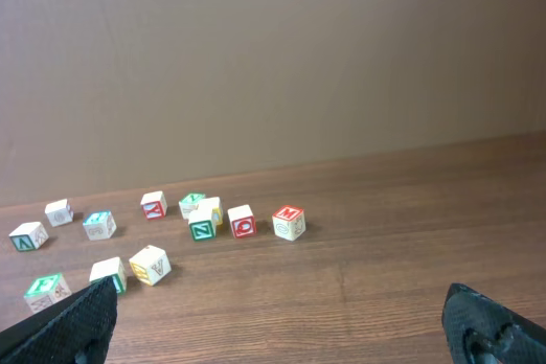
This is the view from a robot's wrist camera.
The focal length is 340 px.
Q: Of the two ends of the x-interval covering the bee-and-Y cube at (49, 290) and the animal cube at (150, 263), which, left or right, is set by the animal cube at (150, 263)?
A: Right.
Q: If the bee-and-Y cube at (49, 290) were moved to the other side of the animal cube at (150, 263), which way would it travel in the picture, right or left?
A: Right.
